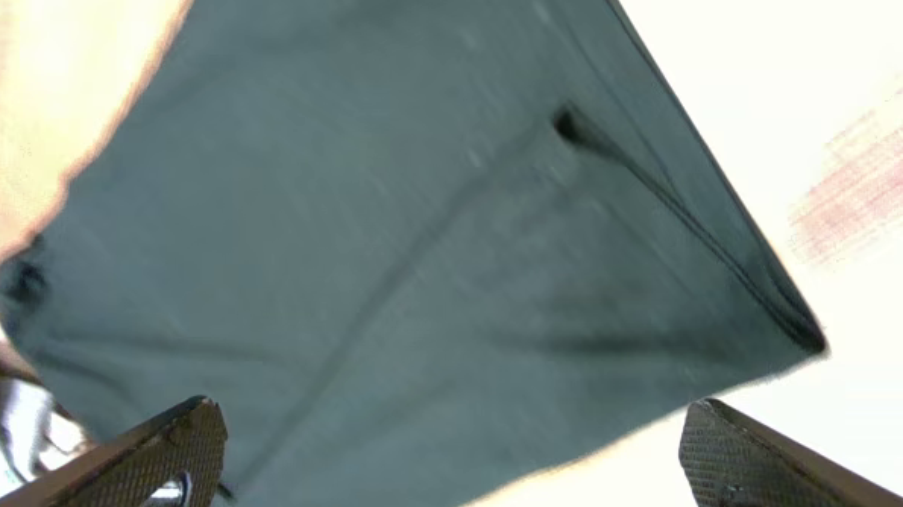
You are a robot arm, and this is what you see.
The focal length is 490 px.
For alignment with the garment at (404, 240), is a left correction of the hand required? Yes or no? yes
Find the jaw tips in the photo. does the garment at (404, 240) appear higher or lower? higher
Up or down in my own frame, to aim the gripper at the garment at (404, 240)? down
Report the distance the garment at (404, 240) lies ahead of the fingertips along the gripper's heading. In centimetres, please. 17.2
